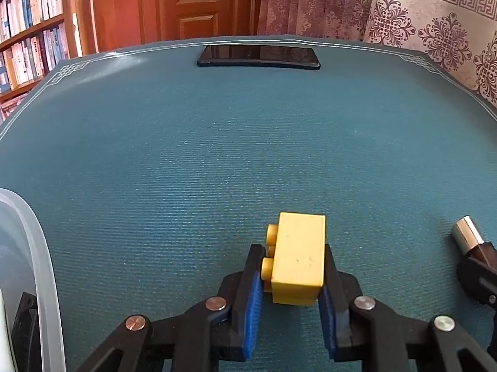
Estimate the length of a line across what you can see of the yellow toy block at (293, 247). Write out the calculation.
True size ≈ 3.8 cm
Opposite edges: (289, 304), (297, 213)
Apparent size = √((297 - 289)² + (304 - 213)²) = 91 px
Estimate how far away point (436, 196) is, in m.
0.183
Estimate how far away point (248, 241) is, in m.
0.144
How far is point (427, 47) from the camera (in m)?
0.484
